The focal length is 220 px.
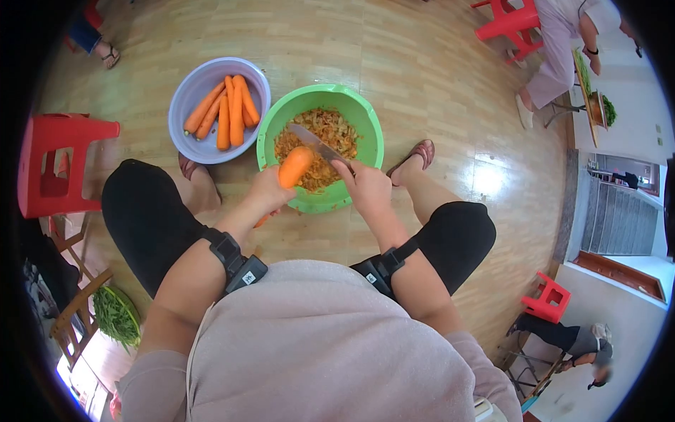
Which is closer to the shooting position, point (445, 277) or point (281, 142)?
point (445, 277)

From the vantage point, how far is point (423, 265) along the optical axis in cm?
33.0

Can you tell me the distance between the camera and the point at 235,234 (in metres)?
0.275

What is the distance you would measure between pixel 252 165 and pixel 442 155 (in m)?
0.720

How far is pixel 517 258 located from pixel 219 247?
175.3cm

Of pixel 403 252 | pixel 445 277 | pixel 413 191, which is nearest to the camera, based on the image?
pixel 403 252

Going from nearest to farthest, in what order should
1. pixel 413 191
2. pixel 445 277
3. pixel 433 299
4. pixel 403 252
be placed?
pixel 433 299 < pixel 403 252 < pixel 445 277 < pixel 413 191

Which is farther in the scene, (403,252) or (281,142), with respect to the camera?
(281,142)

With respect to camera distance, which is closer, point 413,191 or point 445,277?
point 445,277

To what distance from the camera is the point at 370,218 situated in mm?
358

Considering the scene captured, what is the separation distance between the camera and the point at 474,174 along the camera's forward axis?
878 mm

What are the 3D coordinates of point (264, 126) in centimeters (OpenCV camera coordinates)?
(-18.6, -21.2, 50.2)

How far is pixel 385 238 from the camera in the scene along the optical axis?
34.7 cm

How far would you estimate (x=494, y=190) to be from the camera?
944 millimetres

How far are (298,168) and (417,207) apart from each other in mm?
334

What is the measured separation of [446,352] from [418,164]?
61.7 cm

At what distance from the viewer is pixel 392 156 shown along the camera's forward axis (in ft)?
2.477

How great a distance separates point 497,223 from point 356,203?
1078 millimetres

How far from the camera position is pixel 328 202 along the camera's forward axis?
58.8 cm

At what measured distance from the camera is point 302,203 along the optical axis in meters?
0.560

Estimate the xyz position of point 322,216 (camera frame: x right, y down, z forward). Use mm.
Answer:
(-51, 17, 724)

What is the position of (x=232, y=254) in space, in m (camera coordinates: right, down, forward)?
(-0.141, 0.058, 0.264)

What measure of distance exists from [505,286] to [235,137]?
5.993 feet
